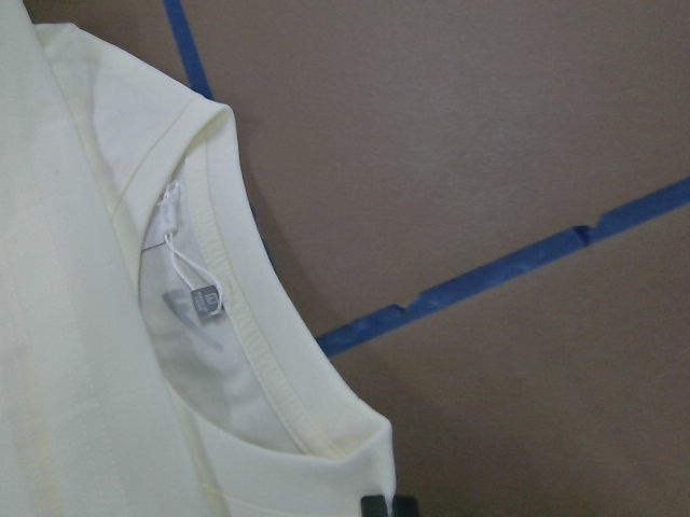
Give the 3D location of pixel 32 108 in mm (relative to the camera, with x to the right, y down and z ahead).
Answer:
(-169, -80, 267)

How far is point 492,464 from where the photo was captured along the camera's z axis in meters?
0.18

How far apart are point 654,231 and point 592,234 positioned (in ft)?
0.08

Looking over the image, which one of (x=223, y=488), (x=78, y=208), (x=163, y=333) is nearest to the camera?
(x=223, y=488)

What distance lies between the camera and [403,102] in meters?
0.24

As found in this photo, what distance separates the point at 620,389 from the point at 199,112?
0.723ft

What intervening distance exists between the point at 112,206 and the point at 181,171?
0.126 feet

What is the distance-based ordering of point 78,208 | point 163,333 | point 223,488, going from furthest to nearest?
point 78,208 → point 163,333 → point 223,488

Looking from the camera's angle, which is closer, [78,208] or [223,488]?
[223,488]

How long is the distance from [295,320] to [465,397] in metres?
0.07

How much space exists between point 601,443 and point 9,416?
240mm

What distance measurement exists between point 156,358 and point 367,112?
0.490ft

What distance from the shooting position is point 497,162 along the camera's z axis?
22.1 centimetres

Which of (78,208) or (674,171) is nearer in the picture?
(674,171)

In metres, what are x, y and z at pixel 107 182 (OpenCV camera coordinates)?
(-0.119, -0.037, 0.249)

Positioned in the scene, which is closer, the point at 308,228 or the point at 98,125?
the point at 308,228

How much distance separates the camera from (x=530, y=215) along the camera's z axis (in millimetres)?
209

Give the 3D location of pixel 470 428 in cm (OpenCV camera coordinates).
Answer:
(4.6, 6.3, 18.3)

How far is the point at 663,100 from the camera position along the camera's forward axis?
8.52 inches

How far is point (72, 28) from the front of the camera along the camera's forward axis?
11.64 inches

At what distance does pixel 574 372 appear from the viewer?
183mm

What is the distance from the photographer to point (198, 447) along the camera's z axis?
0.20 m

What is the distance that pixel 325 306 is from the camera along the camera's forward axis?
212mm
